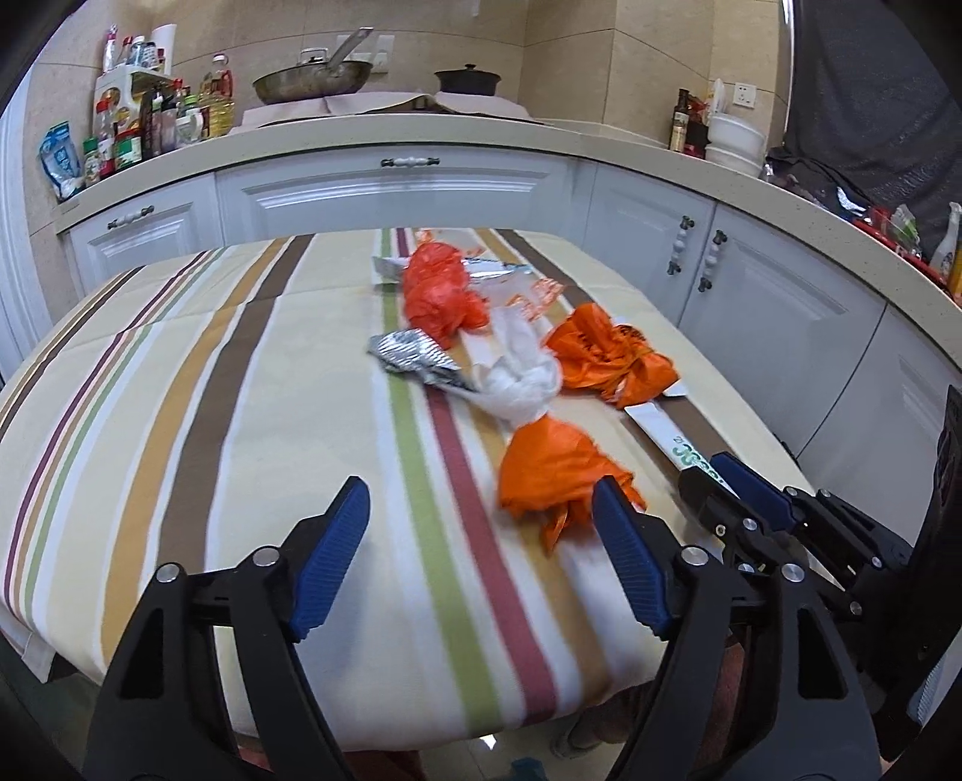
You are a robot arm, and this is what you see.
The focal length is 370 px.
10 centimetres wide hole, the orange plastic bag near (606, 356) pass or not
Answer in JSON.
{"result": true}
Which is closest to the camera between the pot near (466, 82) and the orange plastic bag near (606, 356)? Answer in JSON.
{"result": "orange plastic bag"}
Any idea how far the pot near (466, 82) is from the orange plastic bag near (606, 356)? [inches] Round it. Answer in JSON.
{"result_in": 38}
